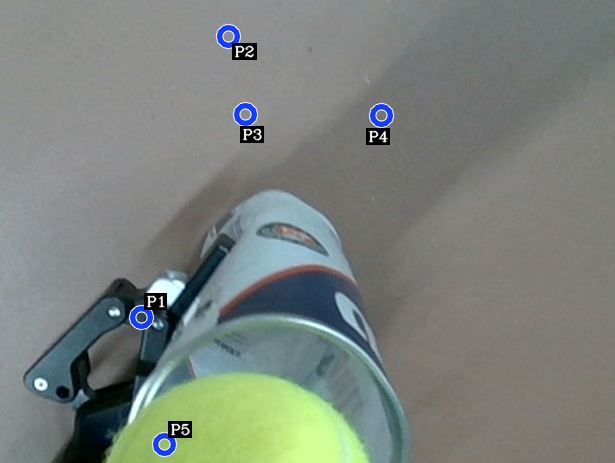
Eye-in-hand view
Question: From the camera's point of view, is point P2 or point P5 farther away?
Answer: point P2

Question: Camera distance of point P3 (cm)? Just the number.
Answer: 34.7

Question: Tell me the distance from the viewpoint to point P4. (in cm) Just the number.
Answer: 35.3

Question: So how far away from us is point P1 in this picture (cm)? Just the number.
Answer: 27.1

